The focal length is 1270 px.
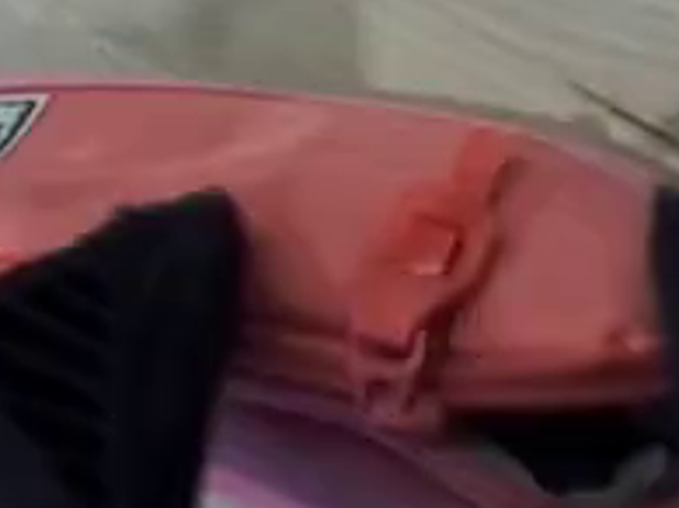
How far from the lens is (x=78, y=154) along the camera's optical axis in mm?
254

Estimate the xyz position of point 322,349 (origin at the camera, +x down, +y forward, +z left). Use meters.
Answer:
(0.016, 0.214, 0.003)

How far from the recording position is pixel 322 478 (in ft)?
0.733

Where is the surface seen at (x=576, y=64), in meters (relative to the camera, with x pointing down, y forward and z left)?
(-0.040, 0.265, -0.050)

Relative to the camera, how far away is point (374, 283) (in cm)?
21.5

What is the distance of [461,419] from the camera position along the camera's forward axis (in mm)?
205

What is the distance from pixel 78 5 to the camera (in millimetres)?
320

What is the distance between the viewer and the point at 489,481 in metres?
0.212

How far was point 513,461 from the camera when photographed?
0.214 meters

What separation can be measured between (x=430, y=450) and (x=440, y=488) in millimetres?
16

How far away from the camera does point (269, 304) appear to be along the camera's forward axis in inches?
8.56

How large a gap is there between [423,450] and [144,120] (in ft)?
0.306

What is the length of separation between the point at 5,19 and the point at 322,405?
16.6 cm

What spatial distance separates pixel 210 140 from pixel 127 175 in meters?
0.017

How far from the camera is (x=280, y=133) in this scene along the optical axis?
0.238m

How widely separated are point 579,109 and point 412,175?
0.191 ft

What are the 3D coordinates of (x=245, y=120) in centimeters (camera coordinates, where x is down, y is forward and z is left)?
(-2.6, 24.6, 1.8)
